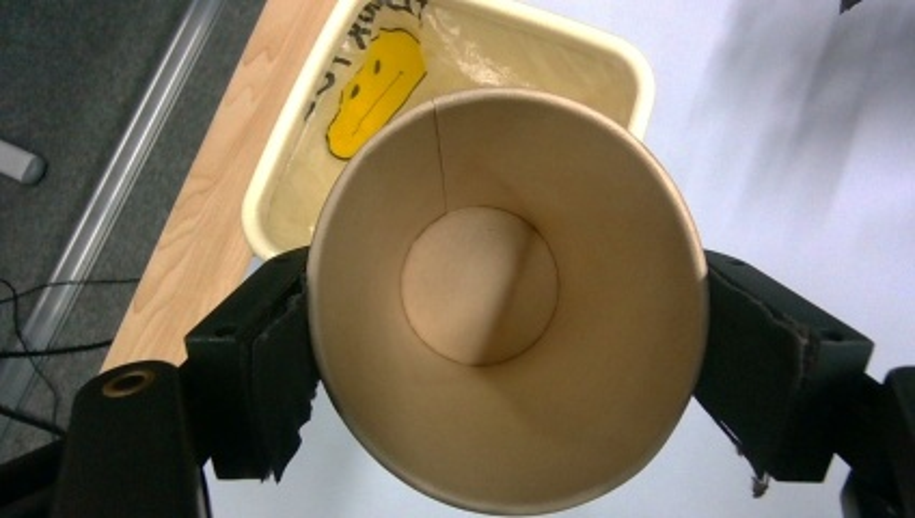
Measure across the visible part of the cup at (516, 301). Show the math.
Physical size ≈ 7.0 cm
Opposite edges: (309, 301), (704, 301)
Size in the image = 704 - 309 = 395 px
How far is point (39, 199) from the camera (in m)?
1.162
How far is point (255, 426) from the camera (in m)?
0.068
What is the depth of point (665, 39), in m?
0.366
